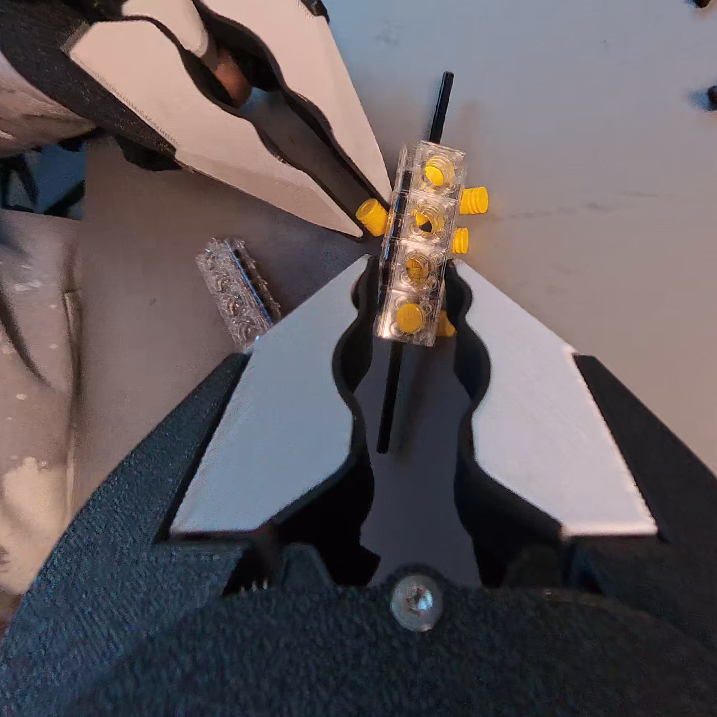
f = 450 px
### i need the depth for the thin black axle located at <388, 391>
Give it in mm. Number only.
174

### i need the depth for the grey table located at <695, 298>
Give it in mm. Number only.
120

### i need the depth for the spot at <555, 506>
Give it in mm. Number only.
66

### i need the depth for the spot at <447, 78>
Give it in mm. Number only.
166

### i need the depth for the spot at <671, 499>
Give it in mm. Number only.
64

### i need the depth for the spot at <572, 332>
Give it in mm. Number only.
141

